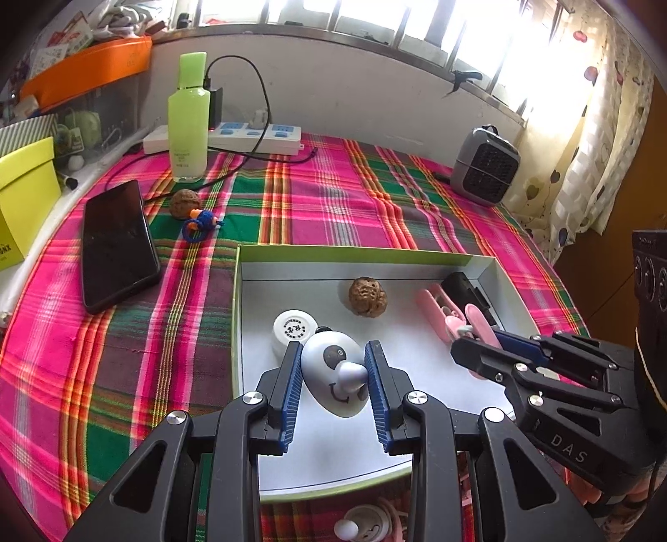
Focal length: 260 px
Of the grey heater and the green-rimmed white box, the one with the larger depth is the grey heater.
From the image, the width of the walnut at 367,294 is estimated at three centimetres.
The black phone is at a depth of fifteen centimetres.
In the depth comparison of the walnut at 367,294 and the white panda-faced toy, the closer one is the white panda-faced toy.
